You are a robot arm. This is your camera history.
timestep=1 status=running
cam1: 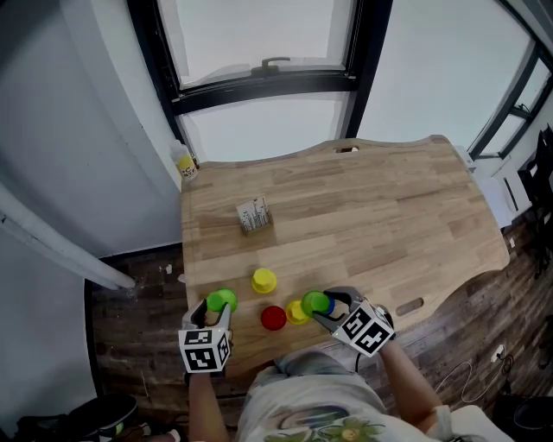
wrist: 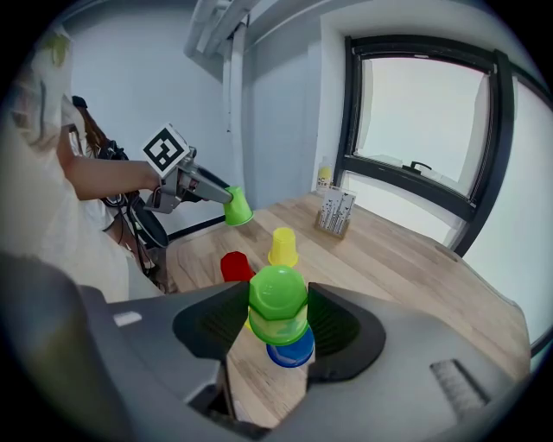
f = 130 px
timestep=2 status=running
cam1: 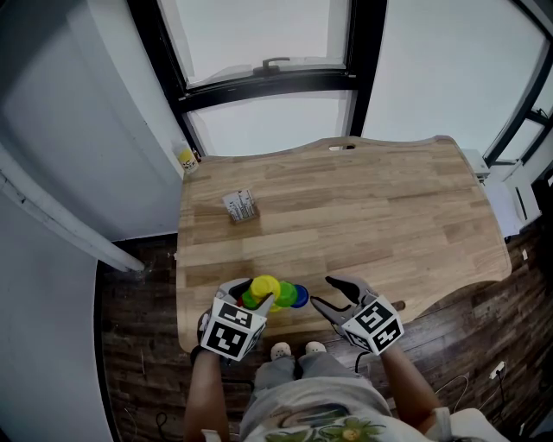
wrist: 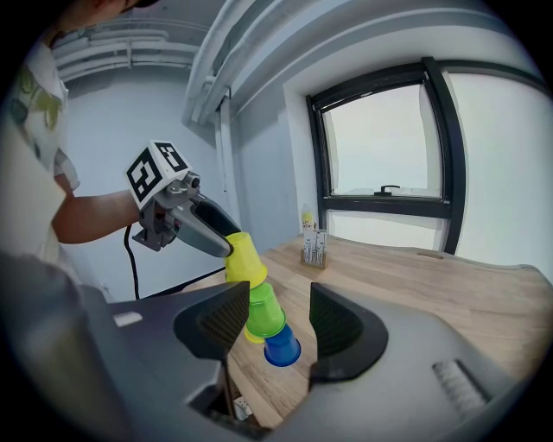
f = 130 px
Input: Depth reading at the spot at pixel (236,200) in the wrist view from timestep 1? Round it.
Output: The camera is separated from the spot at pixel (236,200) in the wrist view from timestep 1 by 0.28 meters.
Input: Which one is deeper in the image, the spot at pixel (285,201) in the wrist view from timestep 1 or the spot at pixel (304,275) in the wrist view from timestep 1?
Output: As for the spot at pixel (304,275) in the wrist view from timestep 1 and the spot at pixel (285,201) in the wrist view from timestep 1, the farther away is the spot at pixel (285,201) in the wrist view from timestep 1.
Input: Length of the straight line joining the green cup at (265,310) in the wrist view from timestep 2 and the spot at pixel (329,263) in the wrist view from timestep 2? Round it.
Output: The spot at pixel (329,263) in the wrist view from timestep 2 lies at a distance from the green cup at (265,310) in the wrist view from timestep 2 of about 0.38 meters.
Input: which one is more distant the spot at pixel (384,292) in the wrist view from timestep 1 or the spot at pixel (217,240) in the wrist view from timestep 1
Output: Between the spot at pixel (384,292) in the wrist view from timestep 1 and the spot at pixel (217,240) in the wrist view from timestep 1, the more distant from the lens is the spot at pixel (217,240) in the wrist view from timestep 1.
